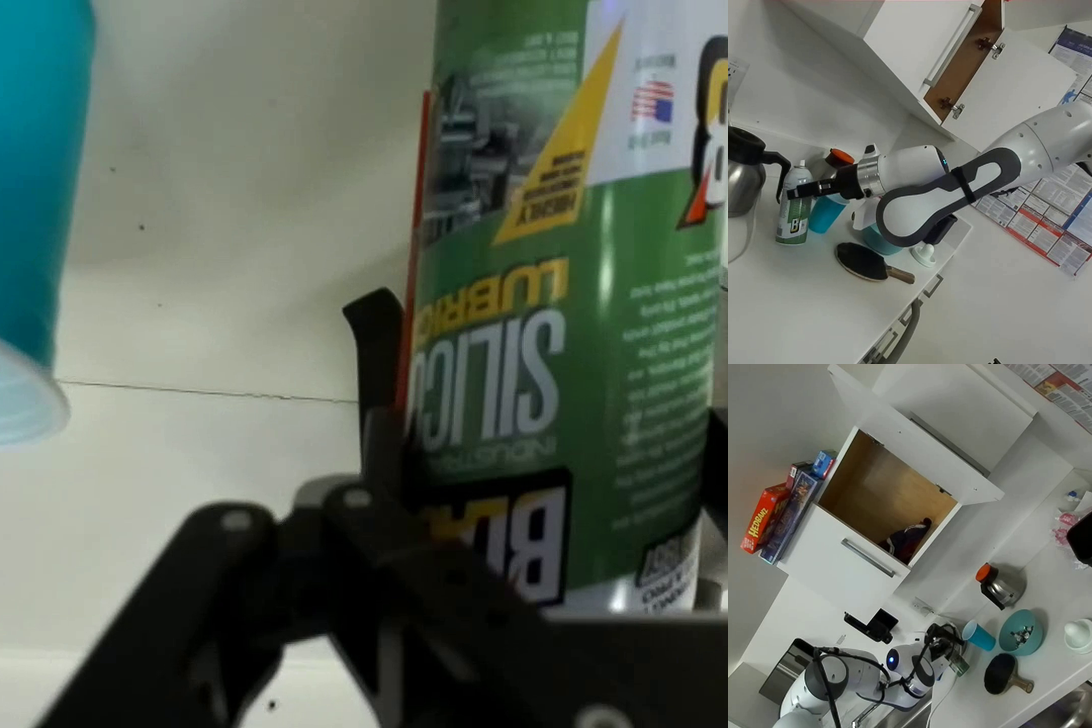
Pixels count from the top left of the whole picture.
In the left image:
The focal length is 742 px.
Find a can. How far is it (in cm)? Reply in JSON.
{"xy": [570, 334], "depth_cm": 12.8}
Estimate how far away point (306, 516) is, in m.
0.124
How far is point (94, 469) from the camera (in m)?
0.425
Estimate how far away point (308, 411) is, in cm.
46.0
